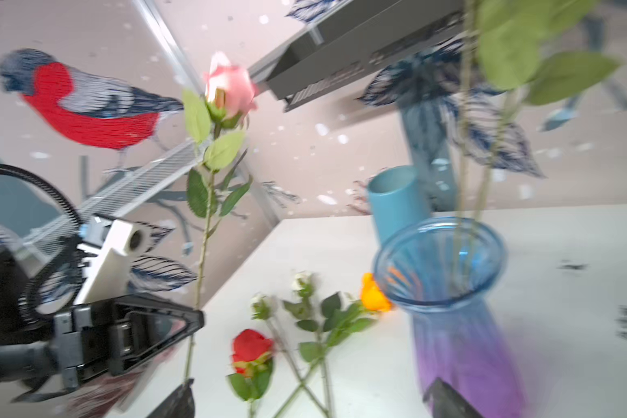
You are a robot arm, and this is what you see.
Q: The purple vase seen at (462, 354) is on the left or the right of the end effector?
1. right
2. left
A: 1.
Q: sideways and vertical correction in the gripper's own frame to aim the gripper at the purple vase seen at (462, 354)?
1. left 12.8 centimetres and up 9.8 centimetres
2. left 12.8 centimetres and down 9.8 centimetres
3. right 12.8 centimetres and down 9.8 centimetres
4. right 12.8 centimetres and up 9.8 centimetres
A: 3.
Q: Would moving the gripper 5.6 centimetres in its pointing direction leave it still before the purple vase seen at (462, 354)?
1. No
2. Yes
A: 2.
